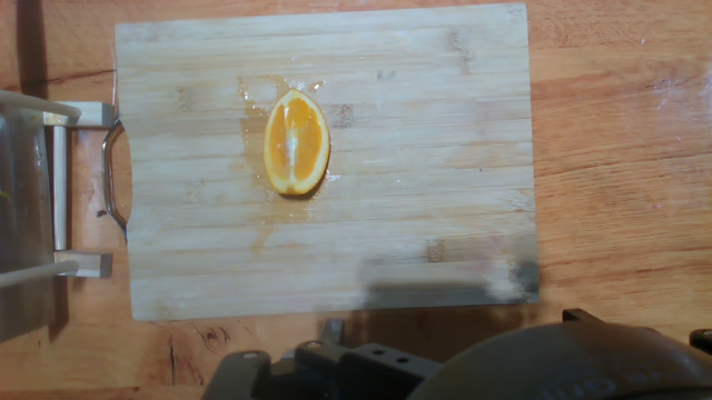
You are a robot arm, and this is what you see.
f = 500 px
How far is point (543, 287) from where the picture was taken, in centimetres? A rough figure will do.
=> The camera is 42 cm from point (543, 287).
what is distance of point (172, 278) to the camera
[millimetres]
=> 415 mm from the camera.
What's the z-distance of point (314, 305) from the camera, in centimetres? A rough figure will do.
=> 42 cm.
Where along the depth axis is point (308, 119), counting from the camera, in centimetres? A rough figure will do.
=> Point (308, 119) sits about 38 cm away.
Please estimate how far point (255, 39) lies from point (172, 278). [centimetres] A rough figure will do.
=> About 21 cm.
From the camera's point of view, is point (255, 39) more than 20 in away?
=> No.
